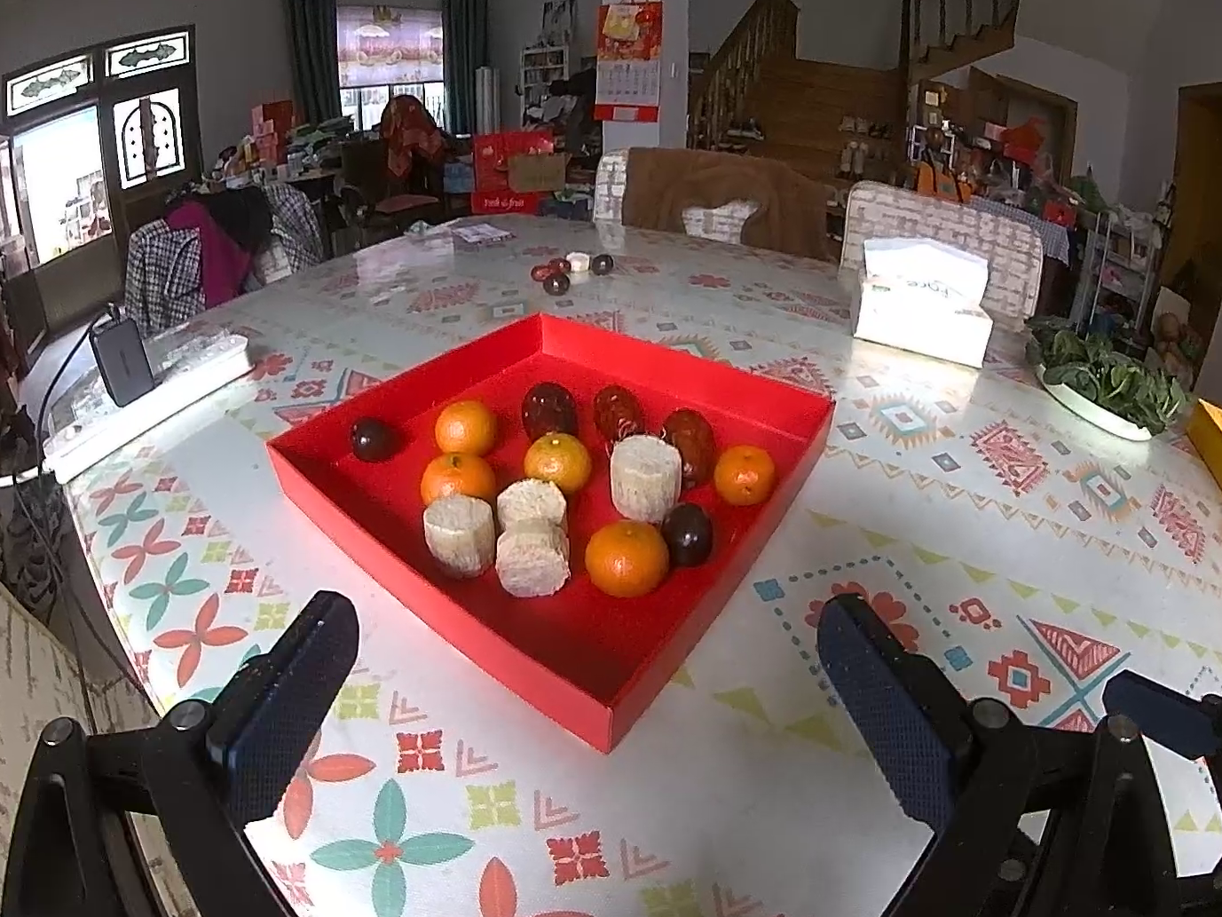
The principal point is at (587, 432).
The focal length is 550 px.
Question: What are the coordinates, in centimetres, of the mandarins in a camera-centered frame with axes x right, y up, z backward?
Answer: (1.4, -4.7, -20.9)

